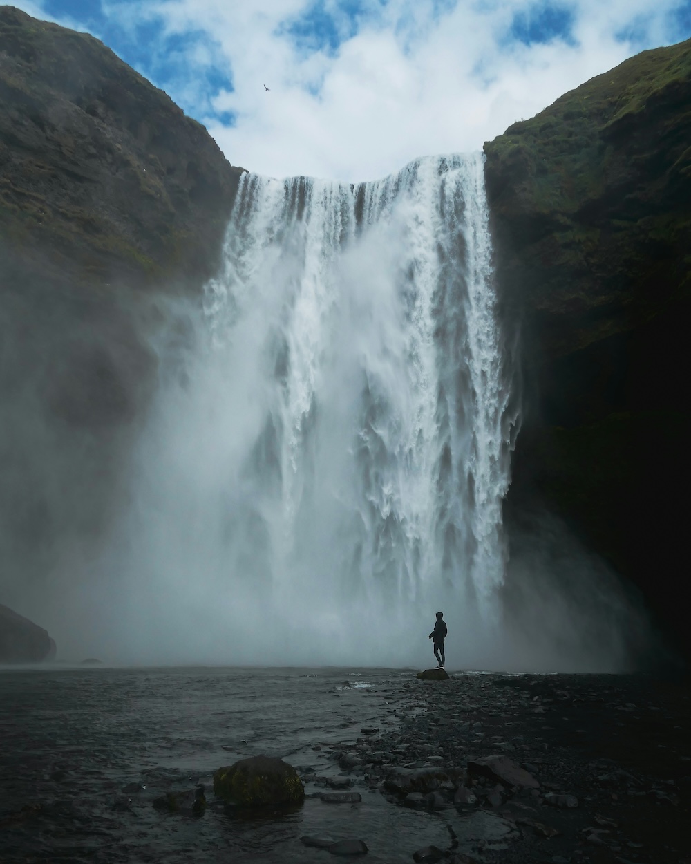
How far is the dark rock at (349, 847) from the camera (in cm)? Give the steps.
Endpoints: (327, 848), (367, 847)
Real span ~ 27.6 cm
Apparent span = sqrt((367 - 327)**2 + (848 - 847)**2) = 40 px
Focal length ~ 600 px
Depth = focal length * real span / apparent span = 600 * 27.6 / 40 = 414.0 cm
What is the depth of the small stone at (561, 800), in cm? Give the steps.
Endpoints: (544, 799), (578, 802)
Real span ~ 28.4 cm
Apparent span = sqrt((578 - 544)**2 + (802 - 799)**2) = 34 px
Depth = focal length * real span / apparent span = 600 * 28.4 / 34 = 501.2 cm
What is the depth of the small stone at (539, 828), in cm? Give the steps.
Endpoints: (516, 820), (557, 835)
Real span ~ 32.3 cm
Apparent span = sqrt((557 - 516)**2 + (835 - 820)**2) = 44 px
Depth = focal length * real span / apparent span = 600 * 32.3 / 44 = 440.5 cm
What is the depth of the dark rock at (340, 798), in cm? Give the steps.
Endpoints: (318, 797), (362, 797)
Real span ~ 36.9 cm
Apparent span = 362 - 318 = 44 px
Depth = focal length * real span / apparent span = 600 * 36.9 / 44 = 503.2 cm
